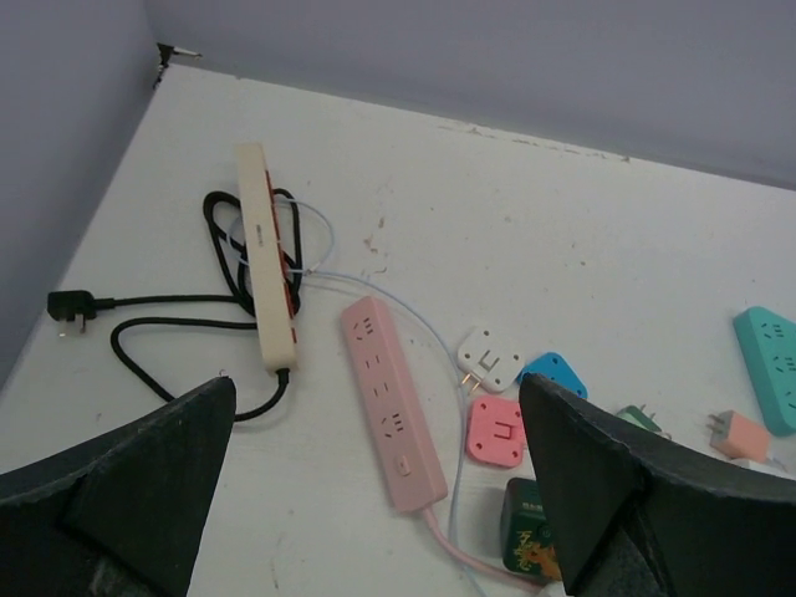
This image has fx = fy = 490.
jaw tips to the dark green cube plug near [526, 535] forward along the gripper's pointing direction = 3.5 cm
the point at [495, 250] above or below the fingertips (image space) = Above
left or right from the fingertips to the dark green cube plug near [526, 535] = Right
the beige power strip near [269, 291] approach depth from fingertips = 22.2 cm
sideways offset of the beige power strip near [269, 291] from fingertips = 11.5 cm left
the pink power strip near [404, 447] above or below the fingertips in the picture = Below
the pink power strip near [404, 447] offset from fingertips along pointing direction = 10.8 cm
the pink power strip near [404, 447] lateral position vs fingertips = 0.8 cm right
